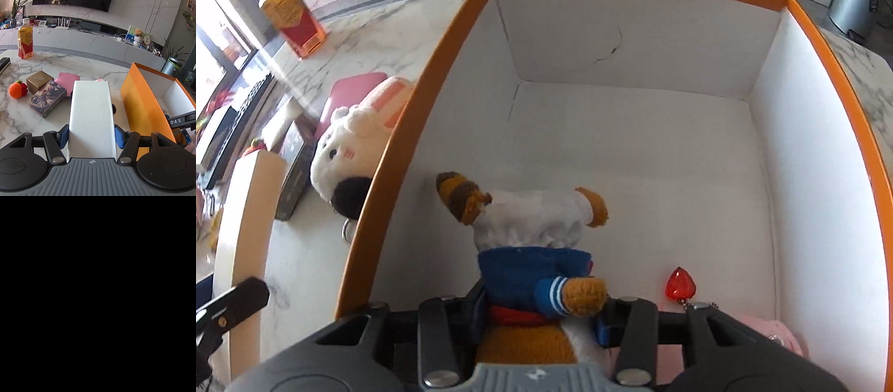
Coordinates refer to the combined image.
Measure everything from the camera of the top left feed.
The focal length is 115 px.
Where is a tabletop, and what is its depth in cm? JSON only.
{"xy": [61, 61], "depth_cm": 44.9}
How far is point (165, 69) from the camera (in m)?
1.52
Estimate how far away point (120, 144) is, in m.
0.11
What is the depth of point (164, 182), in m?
0.04
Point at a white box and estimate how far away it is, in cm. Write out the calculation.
Location: (92, 113)
Opposite edges: (69, 119), (113, 120)
Size in pixels = √((113 - 69)² + (120 - 119)²) = 44 px
Physical size ≈ 5.2 cm
Distance from the camera = focal length · physical size / size in pixels = 115 · 5.2 / 44 = 13.6 cm
